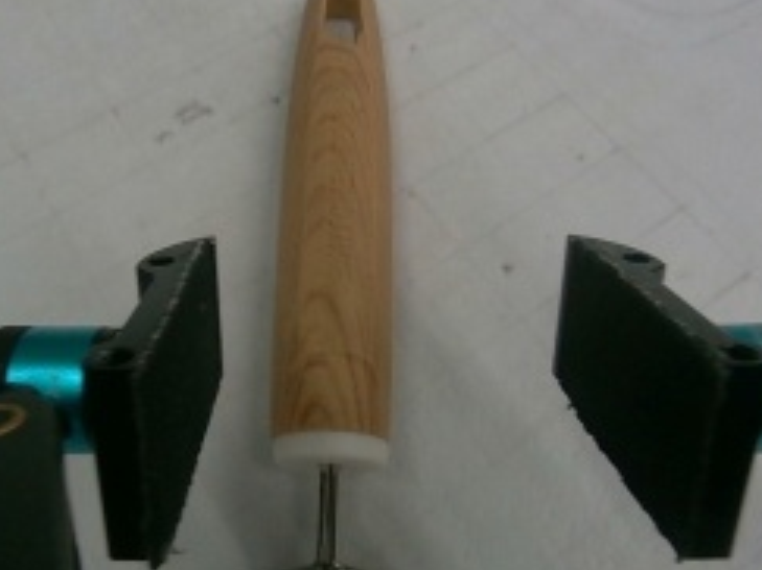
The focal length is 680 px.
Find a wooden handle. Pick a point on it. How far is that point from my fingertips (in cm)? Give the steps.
Where the fingertips would meet: at (372, 302), depth ≈ 11.2 cm
Wooden handle: at (330, 302), depth ≈ 12.4 cm
Ahead = object depth − fingertip depth = 12.4 − 11.2 = 1.2 cm
Right of the fingertips ≈ -0.7 cm
Down from the fingertips ≈ 0.1 cm
Distance = √(ahead² + right² + down²) = √(1.2² + (-0.7)² + 0.1²) = 1.4 cm
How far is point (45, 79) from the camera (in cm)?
17.3
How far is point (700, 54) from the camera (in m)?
0.174
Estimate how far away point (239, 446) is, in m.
0.133
